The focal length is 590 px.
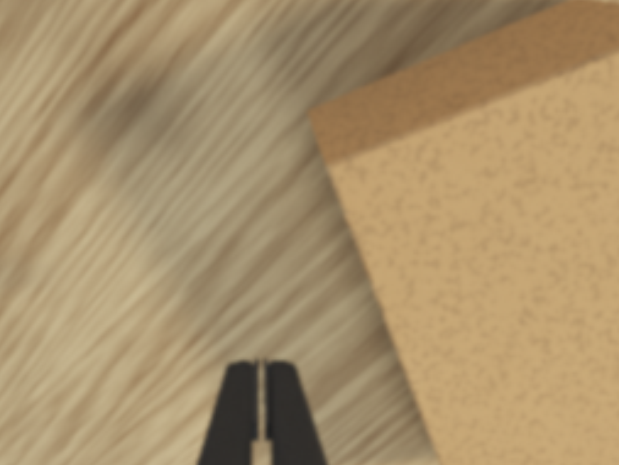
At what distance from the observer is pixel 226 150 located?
0.169 meters

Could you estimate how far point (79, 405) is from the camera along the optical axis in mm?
203

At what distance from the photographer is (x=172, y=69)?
159mm

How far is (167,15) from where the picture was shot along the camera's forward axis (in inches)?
6.03

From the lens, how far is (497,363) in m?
0.149

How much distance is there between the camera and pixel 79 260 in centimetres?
17.9

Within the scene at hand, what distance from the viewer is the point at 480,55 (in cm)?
14.9

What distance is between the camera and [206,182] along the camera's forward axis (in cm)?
17.3

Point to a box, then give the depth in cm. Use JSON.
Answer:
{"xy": [546, 270], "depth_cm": 13.9}

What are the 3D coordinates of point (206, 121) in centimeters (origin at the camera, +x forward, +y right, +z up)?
(16.5, -3.0, 3.1)
